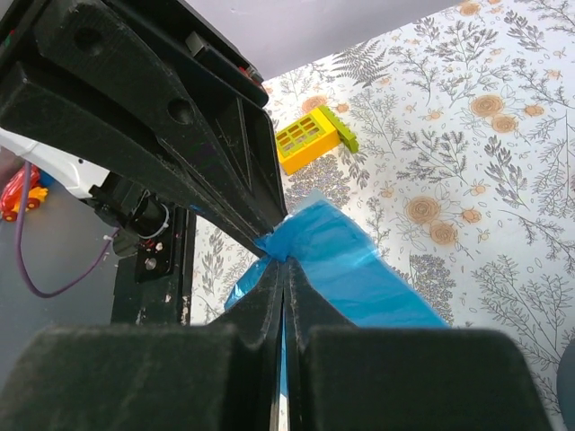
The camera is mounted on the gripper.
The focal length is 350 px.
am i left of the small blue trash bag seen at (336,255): Yes
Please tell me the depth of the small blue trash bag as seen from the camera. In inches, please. 6.1
